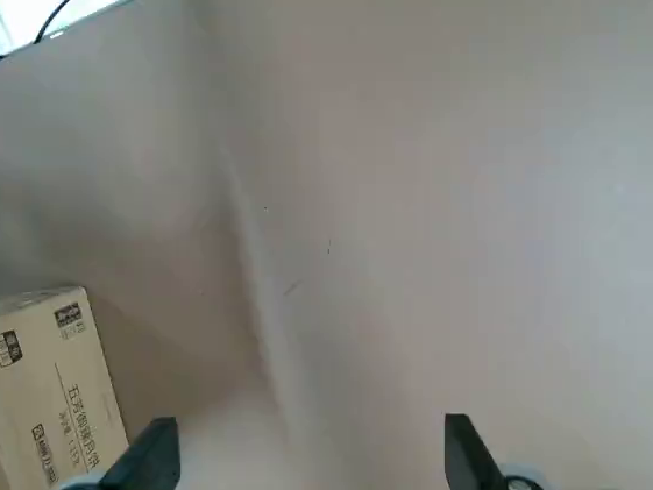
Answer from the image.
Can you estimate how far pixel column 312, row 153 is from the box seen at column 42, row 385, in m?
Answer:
0.420 m
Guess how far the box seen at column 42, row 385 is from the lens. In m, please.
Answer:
0.517 m
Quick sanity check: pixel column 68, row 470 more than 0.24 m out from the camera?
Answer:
yes
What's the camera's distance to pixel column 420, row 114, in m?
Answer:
0.553 m
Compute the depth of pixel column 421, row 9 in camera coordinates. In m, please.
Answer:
0.548 m
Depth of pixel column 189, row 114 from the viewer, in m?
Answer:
0.598 m
